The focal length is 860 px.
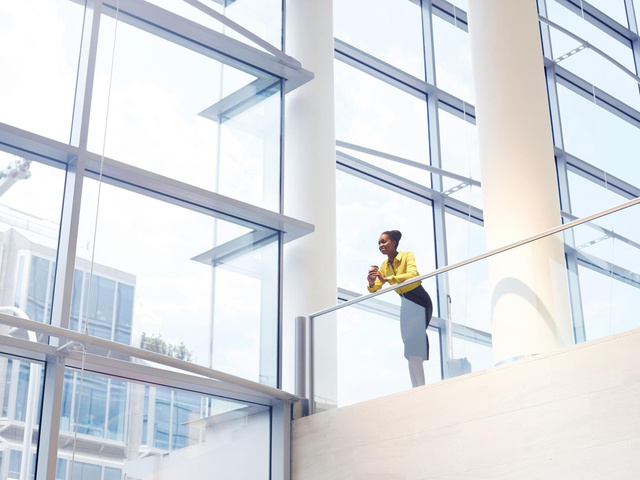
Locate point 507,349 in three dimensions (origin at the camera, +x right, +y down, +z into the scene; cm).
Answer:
(185, 108, 850)

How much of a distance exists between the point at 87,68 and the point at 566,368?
6048mm

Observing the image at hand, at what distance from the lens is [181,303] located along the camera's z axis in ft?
32.8

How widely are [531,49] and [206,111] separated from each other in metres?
4.20

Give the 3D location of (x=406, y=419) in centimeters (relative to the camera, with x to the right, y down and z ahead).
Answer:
(90, 187, 897)

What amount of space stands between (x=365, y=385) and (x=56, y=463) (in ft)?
11.3

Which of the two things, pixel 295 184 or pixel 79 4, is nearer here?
pixel 79 4

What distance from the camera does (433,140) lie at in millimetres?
16729

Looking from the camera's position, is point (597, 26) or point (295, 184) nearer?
point (295, 184)

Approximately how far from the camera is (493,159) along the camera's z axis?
10.3 metres

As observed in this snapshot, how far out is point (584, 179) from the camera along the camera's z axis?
60.3ft

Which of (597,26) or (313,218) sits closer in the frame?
(313,218)

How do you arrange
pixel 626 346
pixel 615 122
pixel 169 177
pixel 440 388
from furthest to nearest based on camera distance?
pixel 615 122 → pixel 169 177 → pixel 440 388 → pixel 626 346

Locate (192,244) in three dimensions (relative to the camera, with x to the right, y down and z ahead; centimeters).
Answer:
(-154, 5, 1039)

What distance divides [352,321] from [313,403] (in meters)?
1.13

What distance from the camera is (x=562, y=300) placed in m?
8.17

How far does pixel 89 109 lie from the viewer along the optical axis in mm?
9553

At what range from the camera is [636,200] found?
770 cm

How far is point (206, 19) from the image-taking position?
11.6 metres

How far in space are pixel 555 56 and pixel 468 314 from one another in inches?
467

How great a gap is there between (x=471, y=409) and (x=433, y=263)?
25.0 feet

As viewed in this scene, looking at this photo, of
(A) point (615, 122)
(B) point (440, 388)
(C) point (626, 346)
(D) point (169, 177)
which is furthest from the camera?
(A) point (615, 122)

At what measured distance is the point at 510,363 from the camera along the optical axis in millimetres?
8238
